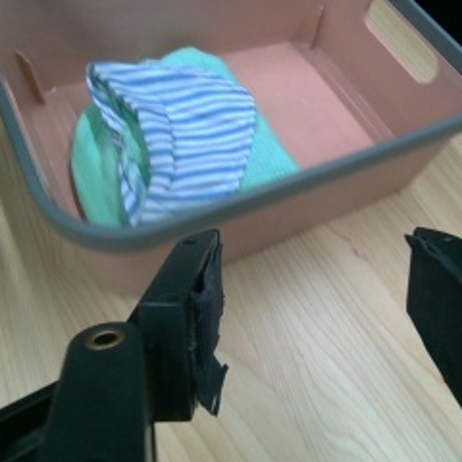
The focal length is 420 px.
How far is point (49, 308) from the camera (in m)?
0.23
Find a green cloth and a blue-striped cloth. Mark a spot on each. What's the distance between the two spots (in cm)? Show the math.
Green cloth: pixel (95, 156), depth ~ 27.0 cm
Blue-striped cloth: pixel (191, 110), depth ~ 27.8 cm
Difference across the image ~ 6.9 cm
Depth difference = 27.8 - 27.0 = 0.8 cm
Total distance = sqrt(difference across the image**2 + depth difference**2) = sqrt(6.9**2 + 0.8**2) = 6.9 cm
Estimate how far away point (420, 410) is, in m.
0.24
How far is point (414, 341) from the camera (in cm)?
26.3
